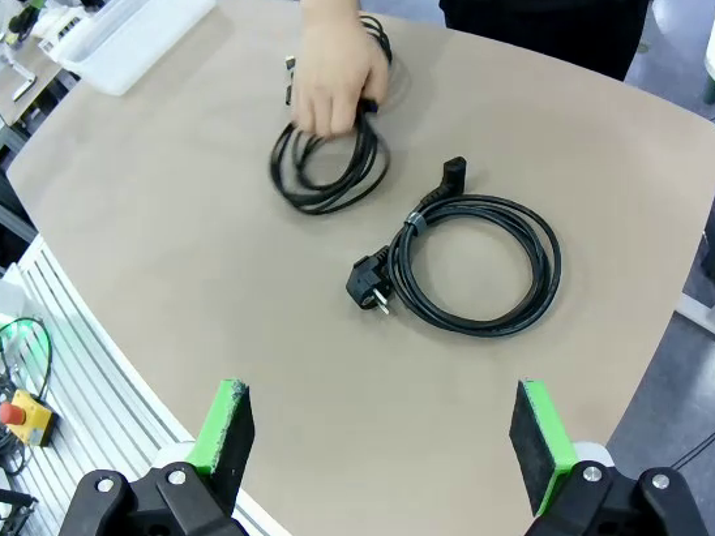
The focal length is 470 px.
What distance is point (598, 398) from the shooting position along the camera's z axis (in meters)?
0.347

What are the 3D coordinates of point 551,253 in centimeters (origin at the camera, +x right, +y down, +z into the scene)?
(18.0, -1.3, 41.4)

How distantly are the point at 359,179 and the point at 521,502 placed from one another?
0.359 metres

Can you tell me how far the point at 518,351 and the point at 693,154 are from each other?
295 mm

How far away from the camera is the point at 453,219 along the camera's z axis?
1.511 ft

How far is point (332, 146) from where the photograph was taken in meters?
0.554

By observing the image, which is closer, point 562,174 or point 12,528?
point 562,174

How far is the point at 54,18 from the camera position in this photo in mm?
1510

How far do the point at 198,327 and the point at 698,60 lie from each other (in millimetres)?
2084

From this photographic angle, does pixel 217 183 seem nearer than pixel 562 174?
No

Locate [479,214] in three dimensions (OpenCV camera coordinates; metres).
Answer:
(0.117, -0.051, 0.441)

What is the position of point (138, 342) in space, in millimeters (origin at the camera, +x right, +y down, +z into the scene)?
(-260, 88, 517)

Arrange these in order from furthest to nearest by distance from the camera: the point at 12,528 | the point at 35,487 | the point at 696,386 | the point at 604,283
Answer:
1. the point at 696,386
2. the point at 35,487
3. the point at 12,528
4. the point at 604,283

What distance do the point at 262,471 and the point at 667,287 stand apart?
40.8 cm

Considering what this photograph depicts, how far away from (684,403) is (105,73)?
1540 mm

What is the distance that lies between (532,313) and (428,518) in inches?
7.61

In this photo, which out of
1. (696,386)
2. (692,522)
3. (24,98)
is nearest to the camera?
(692,522)

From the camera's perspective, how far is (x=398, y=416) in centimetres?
39.3

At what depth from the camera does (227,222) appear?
1.812ft

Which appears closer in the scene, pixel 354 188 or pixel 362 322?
pixel 362 322

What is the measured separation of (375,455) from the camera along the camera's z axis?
38.3cm

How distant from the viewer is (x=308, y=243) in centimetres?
50.2

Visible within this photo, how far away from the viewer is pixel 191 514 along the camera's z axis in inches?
3.20
